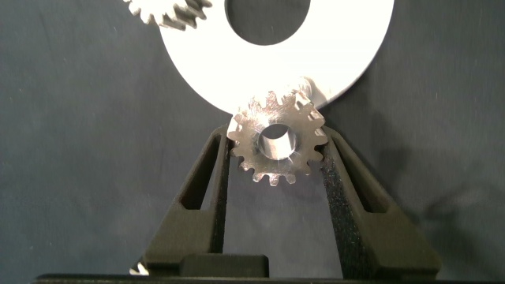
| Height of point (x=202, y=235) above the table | 4.5 in. |
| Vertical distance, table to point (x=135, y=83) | 0.0 in. |
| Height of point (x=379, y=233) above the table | 4.1 in. |
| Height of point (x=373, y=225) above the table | 4.0 in. |
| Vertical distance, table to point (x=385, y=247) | 4.3 in. |
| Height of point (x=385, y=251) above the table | 4.3 in. |
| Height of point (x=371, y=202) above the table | 3.5 in. |
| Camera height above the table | 6.7 in. |
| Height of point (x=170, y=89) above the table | 0.0 in. |
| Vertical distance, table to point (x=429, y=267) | 4.4 in. |
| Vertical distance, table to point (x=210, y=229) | 4.4 in. |
